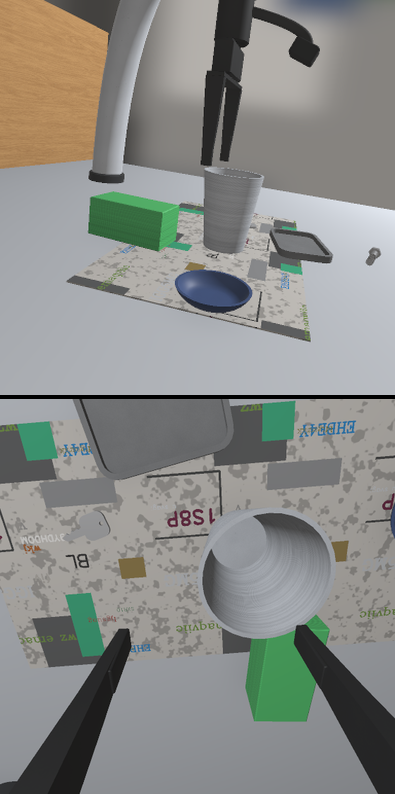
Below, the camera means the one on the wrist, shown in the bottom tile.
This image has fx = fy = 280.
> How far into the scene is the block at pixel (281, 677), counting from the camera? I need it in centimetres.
27.4
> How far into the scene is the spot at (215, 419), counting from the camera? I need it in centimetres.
23.2
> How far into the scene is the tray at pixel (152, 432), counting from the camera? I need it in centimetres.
23.5
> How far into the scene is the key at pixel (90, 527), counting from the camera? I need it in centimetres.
26.4
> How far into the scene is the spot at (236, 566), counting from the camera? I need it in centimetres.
28.1
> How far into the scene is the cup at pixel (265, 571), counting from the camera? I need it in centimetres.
25.6
